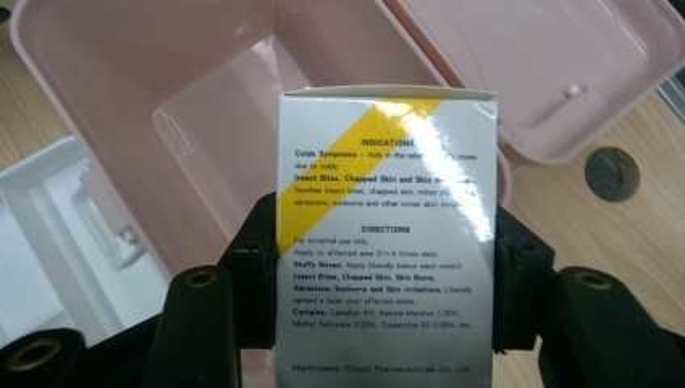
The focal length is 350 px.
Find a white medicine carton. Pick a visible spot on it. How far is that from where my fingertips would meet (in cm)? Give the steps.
Where the fingertips would meet: at (369, 214), depth ≈ 11.2 cm
White medicine carton: at (385, 235), depth ≈ 7.6 cm
Ahead = object depth - fingertip depth = 7.6 - 11.2 = -3.6 cm
Right of the fingertips ≈ 0.1 cm
Down from the fingertips ≈ 0.2 cm
Total distance = sqrt(ahead^2 + right^2 + down^2) = sqrt((-3.6)^2 + 0.1^2 + 0.2^2) = 3.6 cm
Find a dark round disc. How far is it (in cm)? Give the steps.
Pixel: (611, 172)
Edges: (612, 147), (612, 201)
Apparent span = 201 - 147 = 54 px
True span ≈ 4.8 cm
Depth = focal length * true span / apparent span = 350 * 4.8 / 54 = 31.1 cm
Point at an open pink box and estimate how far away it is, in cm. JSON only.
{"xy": [201, 105], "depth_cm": 29.1}
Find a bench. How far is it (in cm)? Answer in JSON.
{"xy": [638, 235], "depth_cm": 29.3}
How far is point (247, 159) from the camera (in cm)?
28.7
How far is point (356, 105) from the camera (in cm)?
7.7
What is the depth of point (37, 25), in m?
0.171
